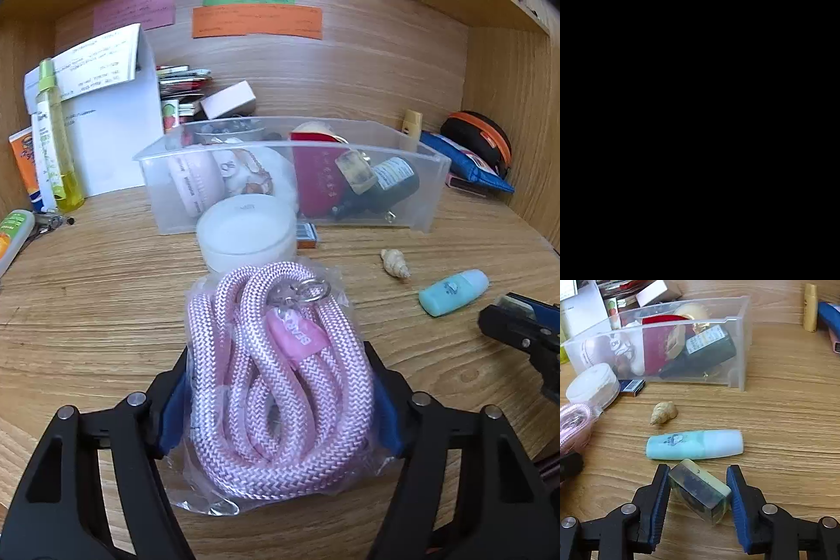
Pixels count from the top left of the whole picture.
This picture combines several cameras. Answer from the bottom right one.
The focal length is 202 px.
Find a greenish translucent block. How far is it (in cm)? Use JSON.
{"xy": [700, 492], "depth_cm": 10.0}
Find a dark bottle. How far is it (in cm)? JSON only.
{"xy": [700, 351], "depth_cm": 19.3}
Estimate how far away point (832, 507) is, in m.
0.101
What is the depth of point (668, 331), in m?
0.185
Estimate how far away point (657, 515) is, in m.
0.079
